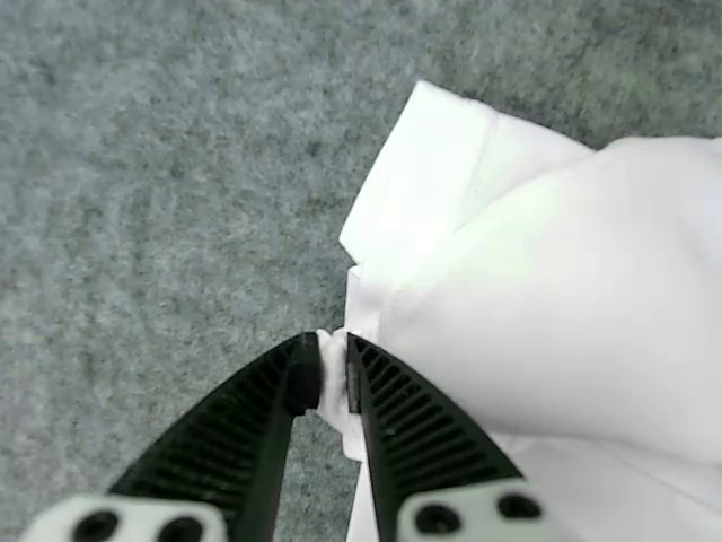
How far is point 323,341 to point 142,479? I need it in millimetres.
Roughly 58 mm.

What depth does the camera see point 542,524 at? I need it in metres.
Roughly 0.071 m from the viewpoint.

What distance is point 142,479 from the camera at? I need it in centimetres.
That's 8.2 cm.

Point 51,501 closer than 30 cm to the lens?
yes

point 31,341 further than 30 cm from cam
no

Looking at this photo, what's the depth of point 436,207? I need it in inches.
It's roughly 4.8 in from the lens.

